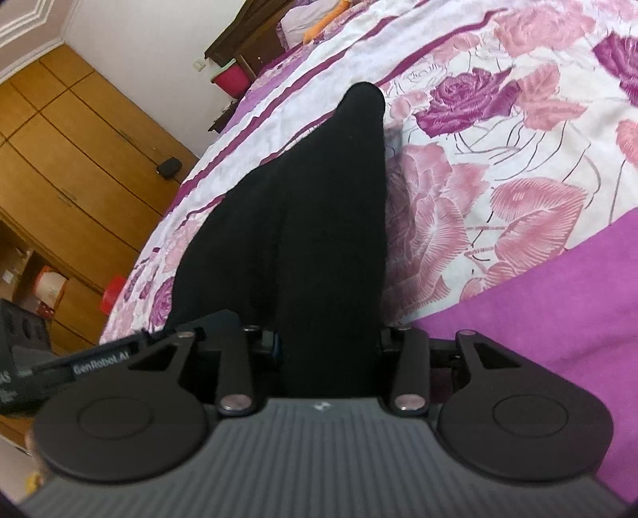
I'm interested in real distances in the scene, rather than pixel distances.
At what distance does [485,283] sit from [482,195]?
0.048 m

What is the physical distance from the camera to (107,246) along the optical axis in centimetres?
172.3

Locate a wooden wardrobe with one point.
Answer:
[60,159]

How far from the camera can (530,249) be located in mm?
103

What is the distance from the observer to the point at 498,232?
118 mm

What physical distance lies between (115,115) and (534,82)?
9.627ft

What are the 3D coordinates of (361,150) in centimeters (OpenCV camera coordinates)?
(2.2, -5.2, 15.8)

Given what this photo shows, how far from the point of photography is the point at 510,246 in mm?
111

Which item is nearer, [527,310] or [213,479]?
[213,479]

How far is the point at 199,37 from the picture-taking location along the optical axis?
1757 millimetres

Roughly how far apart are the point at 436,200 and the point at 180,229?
0.525 meters

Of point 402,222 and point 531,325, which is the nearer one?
point 531,325

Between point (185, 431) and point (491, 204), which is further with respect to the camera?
point (491, 204)

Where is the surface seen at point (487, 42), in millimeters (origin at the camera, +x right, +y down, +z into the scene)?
(155, -190, 197)

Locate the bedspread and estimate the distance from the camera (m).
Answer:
[498,191], 0.128 m

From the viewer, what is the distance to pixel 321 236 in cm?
12.8

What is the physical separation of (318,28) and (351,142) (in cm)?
150.9

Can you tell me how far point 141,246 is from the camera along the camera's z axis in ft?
6.421

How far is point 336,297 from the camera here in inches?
4.39
